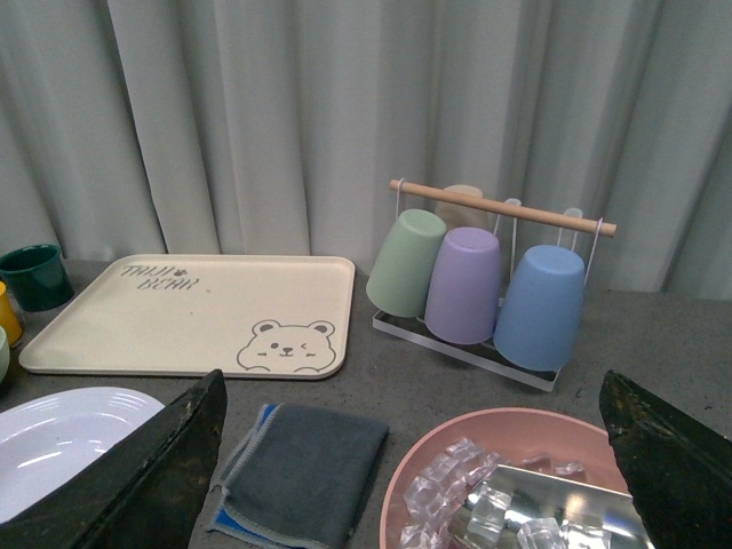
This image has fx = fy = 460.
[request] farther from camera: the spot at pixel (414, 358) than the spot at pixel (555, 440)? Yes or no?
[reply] yes
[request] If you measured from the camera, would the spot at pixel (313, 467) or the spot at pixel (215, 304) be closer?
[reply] the spot at pixel (313, 467)
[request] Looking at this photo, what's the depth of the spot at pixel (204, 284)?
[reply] 26.4 in
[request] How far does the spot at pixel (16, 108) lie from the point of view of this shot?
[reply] 24.7 in
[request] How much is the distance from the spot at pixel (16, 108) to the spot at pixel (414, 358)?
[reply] 25.3 in
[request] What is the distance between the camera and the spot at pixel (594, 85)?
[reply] 21.6 in
